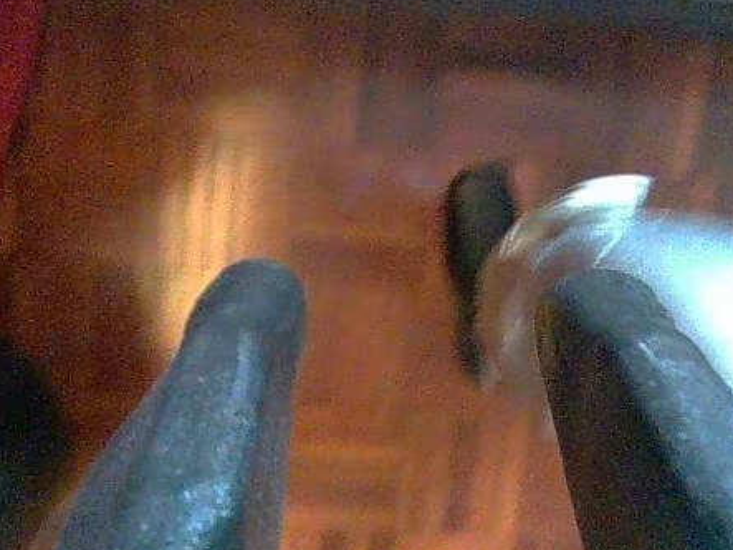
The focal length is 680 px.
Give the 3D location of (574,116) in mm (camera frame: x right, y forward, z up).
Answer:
(198, 619, 150)

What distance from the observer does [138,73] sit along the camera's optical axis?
24.31 inches

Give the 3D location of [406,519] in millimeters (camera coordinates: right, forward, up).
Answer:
(42, 686, -254)

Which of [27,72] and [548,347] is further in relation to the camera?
[27,72]

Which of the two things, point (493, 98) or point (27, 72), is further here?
point (493, 98)

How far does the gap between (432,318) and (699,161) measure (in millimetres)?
299

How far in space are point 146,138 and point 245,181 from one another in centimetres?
10.3

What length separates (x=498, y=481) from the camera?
0.675 meters

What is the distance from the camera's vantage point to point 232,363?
6.8 centimetres

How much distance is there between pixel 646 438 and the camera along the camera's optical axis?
0.215 feet

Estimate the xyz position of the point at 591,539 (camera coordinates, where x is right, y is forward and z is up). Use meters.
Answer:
(0.027, 0.080, -0.032)

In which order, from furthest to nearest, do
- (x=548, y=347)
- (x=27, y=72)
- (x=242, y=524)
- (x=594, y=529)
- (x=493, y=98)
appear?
(x=493, y=98)
(x=27, y=72)
(x=548, y=347)
(x=594, y=529)
(x=242, y=524)

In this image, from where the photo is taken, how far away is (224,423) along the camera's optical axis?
0.062 m

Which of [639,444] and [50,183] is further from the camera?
[50,183]

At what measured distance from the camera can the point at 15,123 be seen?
61.5 cm

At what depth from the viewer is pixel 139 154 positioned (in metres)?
0.632

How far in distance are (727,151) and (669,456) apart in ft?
2.169

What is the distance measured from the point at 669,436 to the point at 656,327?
0.061 ft

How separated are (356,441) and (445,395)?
10.3 cm

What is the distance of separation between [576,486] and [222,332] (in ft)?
0.165

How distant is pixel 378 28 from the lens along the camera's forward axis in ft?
1.982

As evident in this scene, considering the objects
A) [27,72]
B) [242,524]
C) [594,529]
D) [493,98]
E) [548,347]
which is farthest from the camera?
[493,98]

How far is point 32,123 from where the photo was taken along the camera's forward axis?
0.618 m
